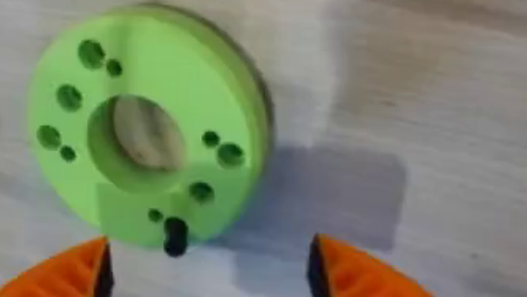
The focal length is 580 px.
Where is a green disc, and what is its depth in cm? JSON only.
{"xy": [145, 51], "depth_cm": 18.9}
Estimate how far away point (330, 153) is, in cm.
21.0
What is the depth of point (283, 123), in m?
0.209
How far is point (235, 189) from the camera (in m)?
0.206
